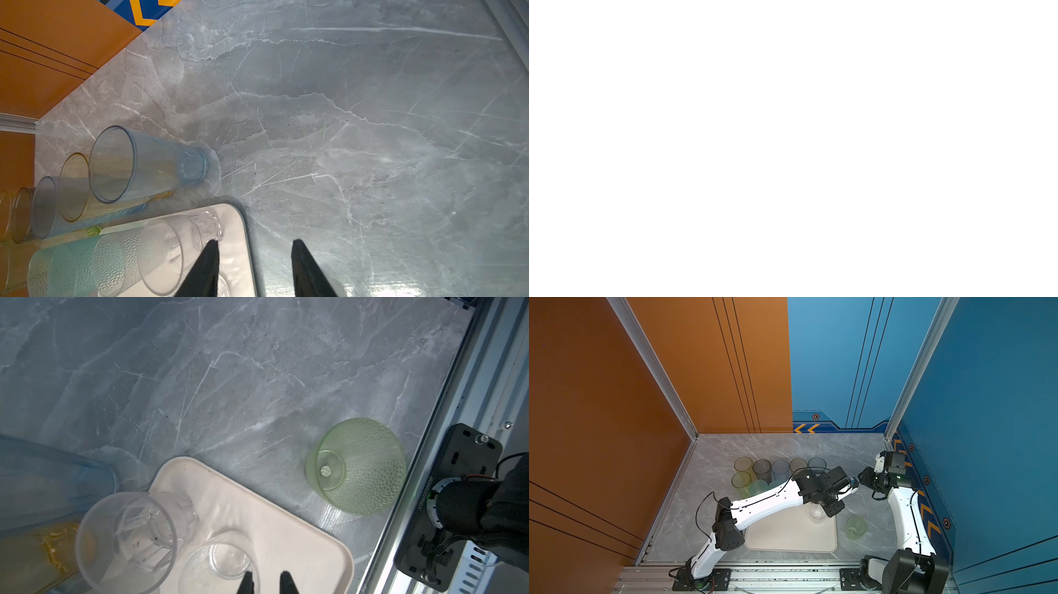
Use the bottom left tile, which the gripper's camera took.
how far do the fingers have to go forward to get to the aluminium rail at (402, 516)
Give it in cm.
That'd be 15.0 cm.

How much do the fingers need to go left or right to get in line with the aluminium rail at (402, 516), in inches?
My estimate is 7.2 in to the right.

